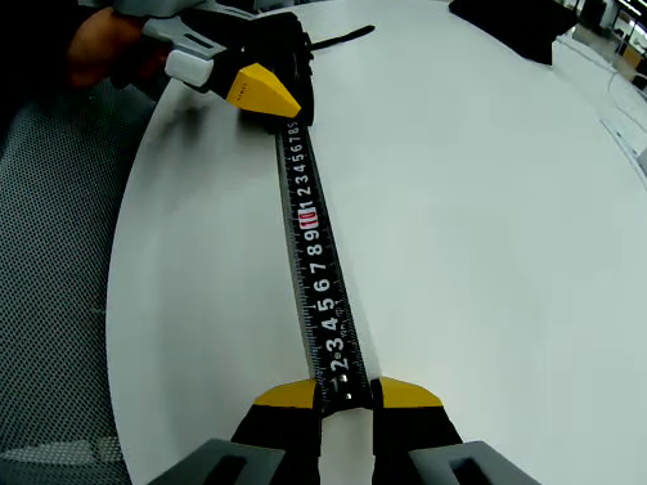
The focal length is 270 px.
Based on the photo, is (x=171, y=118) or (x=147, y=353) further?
(x=171, y=118)

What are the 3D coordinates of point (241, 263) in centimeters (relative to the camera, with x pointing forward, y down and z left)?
(15.6, 1.2, 4.9)

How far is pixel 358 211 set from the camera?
160 millimetres

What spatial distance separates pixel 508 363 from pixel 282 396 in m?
0.117

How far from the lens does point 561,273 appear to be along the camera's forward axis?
0.124m

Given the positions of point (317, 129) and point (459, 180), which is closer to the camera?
point (459, 180)

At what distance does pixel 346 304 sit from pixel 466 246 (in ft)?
0.261

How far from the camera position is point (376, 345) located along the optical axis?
0.128 m

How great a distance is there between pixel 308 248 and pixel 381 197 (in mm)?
59

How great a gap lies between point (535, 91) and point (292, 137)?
0.266 metres

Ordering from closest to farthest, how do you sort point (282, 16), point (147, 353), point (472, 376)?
point (472, 376)
point (147, 353)
point (282, 16)

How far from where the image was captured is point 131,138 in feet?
0.822

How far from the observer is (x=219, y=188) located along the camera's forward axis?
182mm

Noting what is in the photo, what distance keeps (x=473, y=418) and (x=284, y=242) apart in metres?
0.145

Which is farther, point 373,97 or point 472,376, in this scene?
point 373,97

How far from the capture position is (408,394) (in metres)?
0.084

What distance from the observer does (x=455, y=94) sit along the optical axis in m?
0.197

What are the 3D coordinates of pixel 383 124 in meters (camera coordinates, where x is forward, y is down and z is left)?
(0.188, -0.089, -0.044)

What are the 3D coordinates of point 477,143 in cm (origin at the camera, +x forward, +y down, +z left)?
(17.2, -7.6, -11.4)

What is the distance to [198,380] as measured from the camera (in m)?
0.130

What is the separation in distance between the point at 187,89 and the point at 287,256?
26.3 cm

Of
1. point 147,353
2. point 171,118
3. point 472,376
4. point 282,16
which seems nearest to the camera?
point 472,376

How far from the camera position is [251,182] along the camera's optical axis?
180mm
